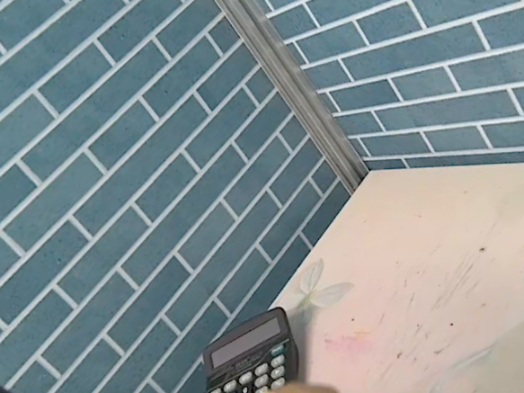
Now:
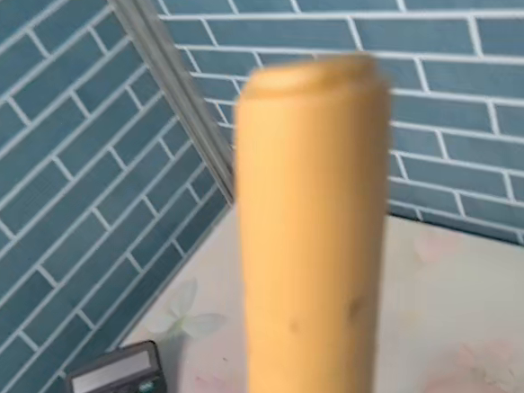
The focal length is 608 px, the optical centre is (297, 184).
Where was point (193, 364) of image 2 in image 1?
[322, 329]
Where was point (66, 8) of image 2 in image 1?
[184, 17]
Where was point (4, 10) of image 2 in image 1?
[132, 21]
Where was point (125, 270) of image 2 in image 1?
[255, 260]
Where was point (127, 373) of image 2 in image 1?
[259, 341]
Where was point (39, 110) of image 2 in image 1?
[166, 108]
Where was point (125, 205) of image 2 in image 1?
[251, 197]
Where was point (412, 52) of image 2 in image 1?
out of view
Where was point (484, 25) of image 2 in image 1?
out of view
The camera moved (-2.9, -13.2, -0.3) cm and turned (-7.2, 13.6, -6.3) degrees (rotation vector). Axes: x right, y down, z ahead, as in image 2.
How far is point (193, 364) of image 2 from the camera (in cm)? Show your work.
Match in image 1: (322, 329)
Lens distortion: small, but non-square pixels can throw off triangulation
Depth ~ 68.8 cm
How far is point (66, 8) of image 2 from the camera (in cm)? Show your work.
Match in image 1: (184, 17)
Lens distortion: small, but non-square pixels can throw off triangulation
Depth ~ 70.4 cm
